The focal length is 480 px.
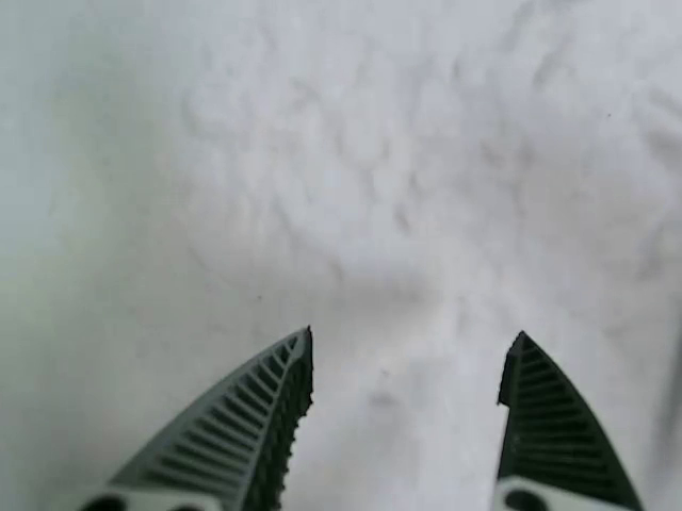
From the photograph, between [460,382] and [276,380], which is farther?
[460,382]

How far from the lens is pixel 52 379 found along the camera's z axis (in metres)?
0.18

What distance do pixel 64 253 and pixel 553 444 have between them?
17.2 cm

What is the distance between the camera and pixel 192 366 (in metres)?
0.17

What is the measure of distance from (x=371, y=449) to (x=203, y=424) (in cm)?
8.3

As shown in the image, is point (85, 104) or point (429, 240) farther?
point (85, 104)

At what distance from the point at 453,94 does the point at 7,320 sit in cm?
18.2

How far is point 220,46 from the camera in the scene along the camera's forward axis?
17.3cm

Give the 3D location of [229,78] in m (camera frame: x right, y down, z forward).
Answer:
(-0.040, -0.063, 0.172)

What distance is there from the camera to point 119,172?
17.7cm

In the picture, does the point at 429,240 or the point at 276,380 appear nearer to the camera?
the point at 276,380

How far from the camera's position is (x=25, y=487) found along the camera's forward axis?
0.582 feet

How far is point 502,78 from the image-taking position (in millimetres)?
157

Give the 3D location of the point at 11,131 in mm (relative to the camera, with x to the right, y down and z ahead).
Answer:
(-127, -48, 185)

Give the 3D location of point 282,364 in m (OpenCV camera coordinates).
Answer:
(-0.014, 0.025, 0.110)

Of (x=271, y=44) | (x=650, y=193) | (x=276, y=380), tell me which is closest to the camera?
(x=276, y=380)

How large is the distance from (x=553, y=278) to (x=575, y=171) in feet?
0.11

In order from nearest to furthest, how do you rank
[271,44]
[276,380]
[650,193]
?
[276,380]
[650,193]
[271,44]

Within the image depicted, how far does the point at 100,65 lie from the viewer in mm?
180

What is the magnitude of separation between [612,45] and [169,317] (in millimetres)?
172

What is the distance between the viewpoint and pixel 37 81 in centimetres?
18.5

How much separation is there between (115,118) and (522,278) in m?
0.15

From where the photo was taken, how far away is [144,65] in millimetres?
178
